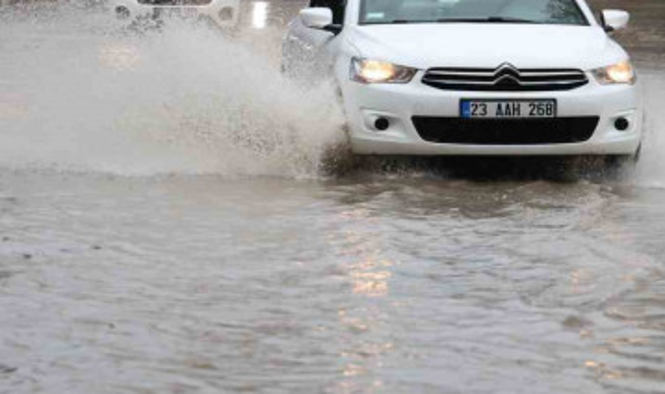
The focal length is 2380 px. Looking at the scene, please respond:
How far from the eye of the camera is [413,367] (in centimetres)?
820

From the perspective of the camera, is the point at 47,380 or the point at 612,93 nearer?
the point at 47,380

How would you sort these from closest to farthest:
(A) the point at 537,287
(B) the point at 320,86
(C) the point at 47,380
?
1. (C) the point at 47,380
2. (A) the point at 537,287
3. (B) the point at 320,86

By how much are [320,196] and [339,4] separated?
306 centimetres

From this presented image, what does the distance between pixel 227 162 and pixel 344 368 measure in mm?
6733

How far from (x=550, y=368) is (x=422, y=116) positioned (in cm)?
574

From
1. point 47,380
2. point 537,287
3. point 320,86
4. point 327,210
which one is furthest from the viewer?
point 320,86

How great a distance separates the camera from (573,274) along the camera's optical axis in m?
10.4

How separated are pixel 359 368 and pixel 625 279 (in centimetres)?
238

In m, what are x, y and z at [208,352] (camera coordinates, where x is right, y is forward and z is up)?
(-0.44, 8.51, -0.55)

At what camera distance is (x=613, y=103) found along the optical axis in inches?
551

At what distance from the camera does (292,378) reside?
26.3ft

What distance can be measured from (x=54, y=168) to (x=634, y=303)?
5.87m

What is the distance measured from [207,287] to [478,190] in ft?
12.6

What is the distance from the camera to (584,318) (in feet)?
30.2

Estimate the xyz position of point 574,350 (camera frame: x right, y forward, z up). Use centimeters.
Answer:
(87, 853, -55)

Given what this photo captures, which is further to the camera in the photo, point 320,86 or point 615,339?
point 320,86

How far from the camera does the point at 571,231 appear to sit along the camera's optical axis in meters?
11.8

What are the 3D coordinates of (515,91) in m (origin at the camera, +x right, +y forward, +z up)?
(1.06, 13.80, 0.61)

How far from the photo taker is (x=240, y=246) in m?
11.2

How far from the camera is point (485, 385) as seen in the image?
7868 mm

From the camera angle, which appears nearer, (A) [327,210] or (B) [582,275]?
(B) [582,275]

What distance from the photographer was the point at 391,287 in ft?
32.7
